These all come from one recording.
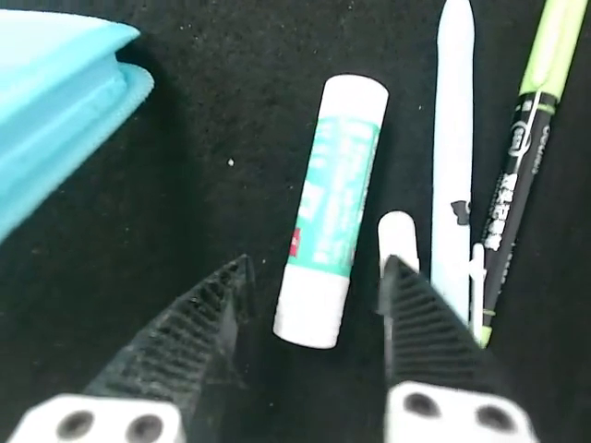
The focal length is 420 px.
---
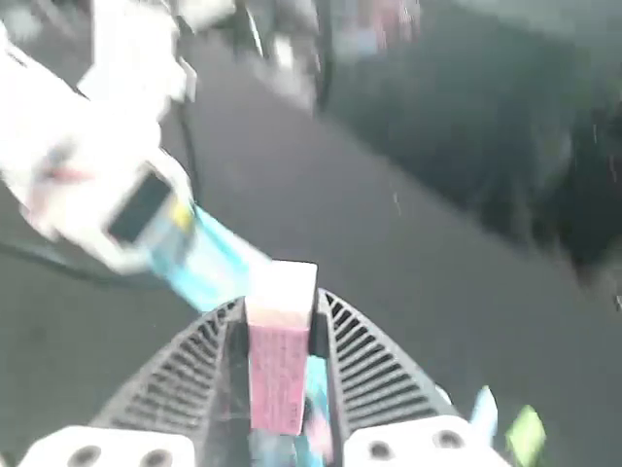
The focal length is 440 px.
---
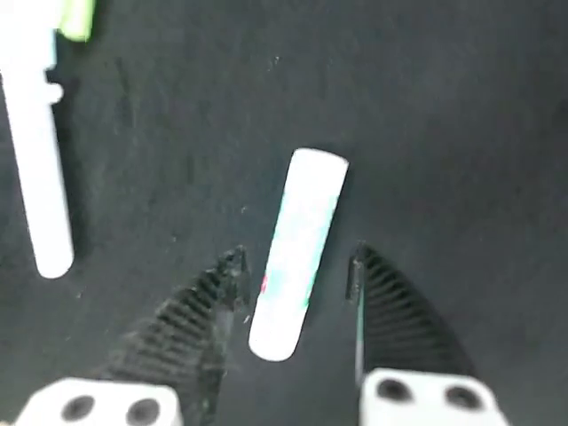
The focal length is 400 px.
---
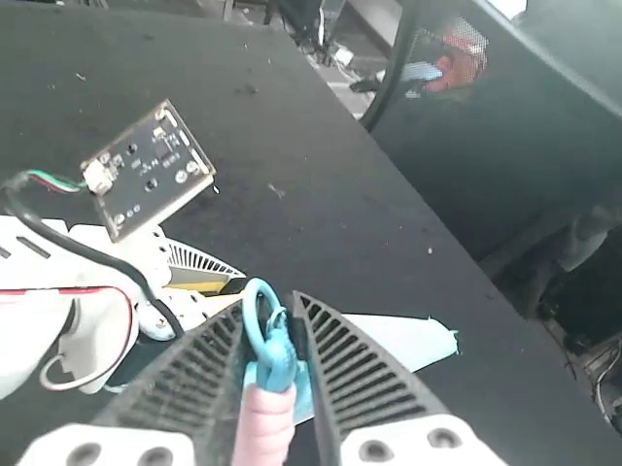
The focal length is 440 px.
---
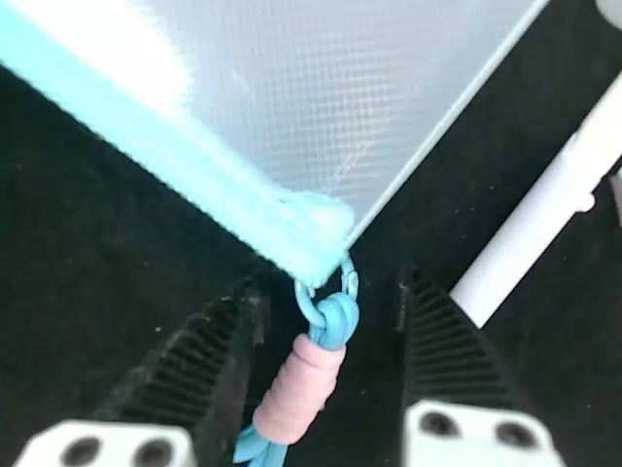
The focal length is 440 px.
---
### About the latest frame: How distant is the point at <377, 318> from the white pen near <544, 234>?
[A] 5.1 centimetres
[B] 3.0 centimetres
A

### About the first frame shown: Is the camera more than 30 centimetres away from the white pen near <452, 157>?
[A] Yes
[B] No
B

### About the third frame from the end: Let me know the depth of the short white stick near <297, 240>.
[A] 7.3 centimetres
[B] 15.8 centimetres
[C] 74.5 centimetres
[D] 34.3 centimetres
B

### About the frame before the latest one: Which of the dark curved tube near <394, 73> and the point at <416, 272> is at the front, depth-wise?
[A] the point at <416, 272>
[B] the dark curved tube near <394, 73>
A

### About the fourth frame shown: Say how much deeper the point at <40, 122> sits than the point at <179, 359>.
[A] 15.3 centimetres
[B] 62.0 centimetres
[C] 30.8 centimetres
C

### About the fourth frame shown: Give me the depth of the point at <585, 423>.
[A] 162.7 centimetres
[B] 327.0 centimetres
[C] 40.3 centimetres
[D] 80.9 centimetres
C

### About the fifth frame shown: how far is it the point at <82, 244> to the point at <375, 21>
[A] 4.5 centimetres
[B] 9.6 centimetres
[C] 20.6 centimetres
B

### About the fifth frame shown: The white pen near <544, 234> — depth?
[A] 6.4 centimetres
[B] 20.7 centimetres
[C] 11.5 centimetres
C

